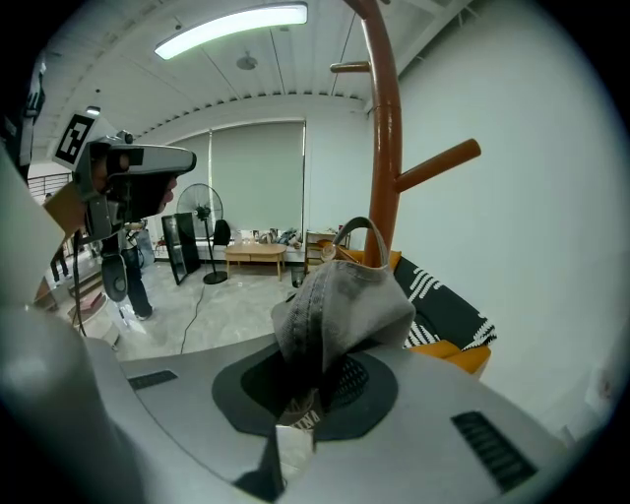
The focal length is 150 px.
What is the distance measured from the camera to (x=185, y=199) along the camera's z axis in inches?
64.54

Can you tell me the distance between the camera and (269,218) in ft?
8.424

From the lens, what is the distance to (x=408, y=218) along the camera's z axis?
4.468ft

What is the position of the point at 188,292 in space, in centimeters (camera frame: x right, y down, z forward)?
(-173.4, 53.3, 167.8)

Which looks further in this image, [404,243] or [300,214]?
[300,214]

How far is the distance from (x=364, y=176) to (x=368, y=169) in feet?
0.450

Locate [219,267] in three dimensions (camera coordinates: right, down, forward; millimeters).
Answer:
(-1736, 237, 2467)

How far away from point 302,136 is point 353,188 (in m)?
1.251

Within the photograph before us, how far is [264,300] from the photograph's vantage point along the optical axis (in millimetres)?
1730

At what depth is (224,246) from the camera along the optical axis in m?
2.528

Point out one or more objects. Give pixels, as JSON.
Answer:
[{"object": "cap", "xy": [340, 301]}, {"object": "slanted peg", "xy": [438, 162]}, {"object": "coat rack", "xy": [384, 149]}]

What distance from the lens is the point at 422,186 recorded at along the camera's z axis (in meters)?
1.115

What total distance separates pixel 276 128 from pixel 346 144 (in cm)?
121.5

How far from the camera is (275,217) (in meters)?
2.568

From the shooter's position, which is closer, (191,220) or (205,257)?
(191,220)

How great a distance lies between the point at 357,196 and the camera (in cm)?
235.4

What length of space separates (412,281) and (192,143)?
4.075 metres

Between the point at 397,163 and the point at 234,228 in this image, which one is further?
the point at 234,228
